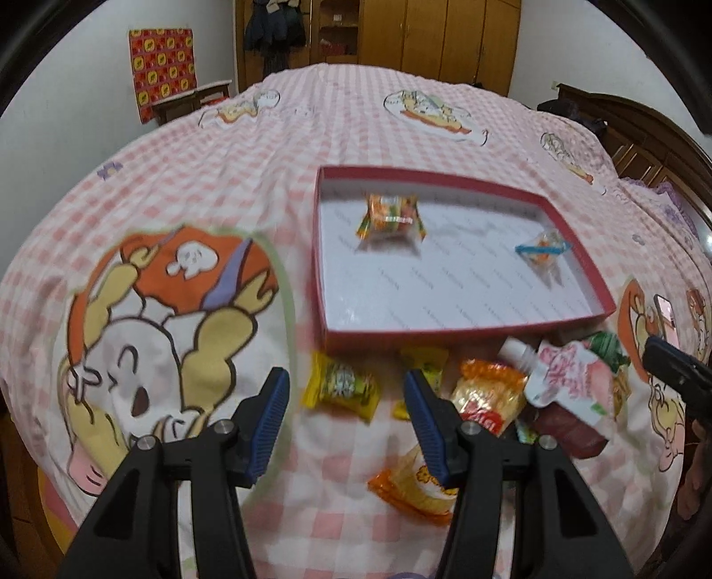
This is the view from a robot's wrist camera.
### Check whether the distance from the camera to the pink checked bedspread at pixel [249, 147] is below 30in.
Yep.

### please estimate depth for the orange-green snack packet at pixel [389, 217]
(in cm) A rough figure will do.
21

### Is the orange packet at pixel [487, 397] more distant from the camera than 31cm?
Nope.

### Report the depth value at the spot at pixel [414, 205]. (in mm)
215

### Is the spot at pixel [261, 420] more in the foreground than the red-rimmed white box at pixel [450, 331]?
Yep.

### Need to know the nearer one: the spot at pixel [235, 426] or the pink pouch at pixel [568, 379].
spot at pixel [235, 426]

